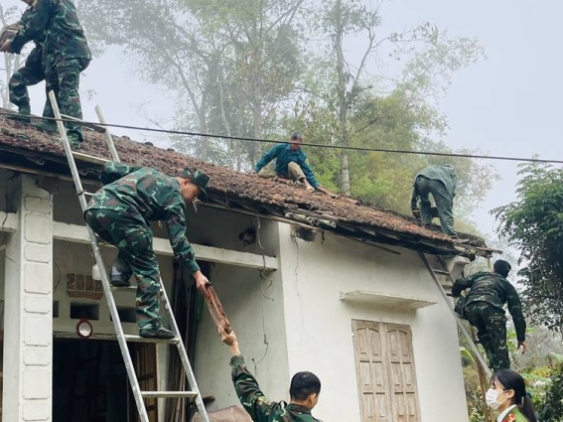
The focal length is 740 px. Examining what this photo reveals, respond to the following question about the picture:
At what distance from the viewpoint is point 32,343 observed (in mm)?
5492

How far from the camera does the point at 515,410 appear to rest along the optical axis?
4.16m

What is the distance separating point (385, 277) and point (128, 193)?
4.70 m

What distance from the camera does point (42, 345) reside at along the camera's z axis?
18.2 feet

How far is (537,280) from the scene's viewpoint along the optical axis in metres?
10.3

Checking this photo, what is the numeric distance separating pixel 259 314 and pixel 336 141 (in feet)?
47.2

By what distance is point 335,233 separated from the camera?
8.39 metres

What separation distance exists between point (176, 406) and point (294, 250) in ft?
6.82

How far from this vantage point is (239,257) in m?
7.42

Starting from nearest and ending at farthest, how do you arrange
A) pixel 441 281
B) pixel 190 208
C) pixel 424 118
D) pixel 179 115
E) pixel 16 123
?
1. pixel 16 123
2. pixel 190 208
3. pixel 441 281
4. pixel 424 118
5. pixel 179 115

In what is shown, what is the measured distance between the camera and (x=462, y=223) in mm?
28387

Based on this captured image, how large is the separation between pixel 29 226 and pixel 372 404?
4276 mm

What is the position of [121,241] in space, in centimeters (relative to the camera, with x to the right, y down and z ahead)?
(-111, 21, 506)

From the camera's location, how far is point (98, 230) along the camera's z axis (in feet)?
16.7

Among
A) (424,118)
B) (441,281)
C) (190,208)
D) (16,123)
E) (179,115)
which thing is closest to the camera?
(16,123)

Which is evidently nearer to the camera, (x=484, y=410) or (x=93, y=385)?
(x=93, y=385)

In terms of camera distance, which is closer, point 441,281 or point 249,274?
point 249,274

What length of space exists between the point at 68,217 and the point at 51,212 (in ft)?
4.10

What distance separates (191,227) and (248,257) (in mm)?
1036

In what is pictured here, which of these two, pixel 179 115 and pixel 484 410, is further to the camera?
pixel 179 115

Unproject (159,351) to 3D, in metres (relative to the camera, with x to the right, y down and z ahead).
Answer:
(-1.31, 1.51, 7.78)

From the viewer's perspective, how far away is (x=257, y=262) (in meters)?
7.60

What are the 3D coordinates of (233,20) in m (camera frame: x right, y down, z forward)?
(-1.69, -6.70, 26.16)
